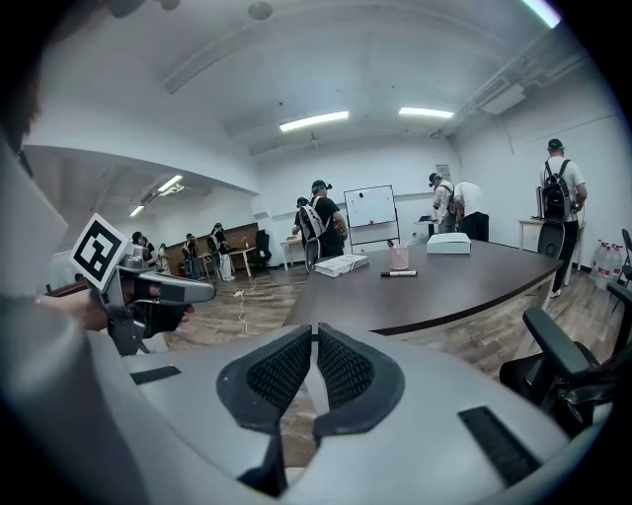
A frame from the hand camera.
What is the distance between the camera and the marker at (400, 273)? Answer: The camera is 0.55 meters from the marker at (400, 273).
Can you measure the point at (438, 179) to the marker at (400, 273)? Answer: About 2.76 meters.
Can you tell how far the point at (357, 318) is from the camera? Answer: The depth is 0.36 meters.
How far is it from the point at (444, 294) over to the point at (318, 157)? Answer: Looks like 4.09 meters.
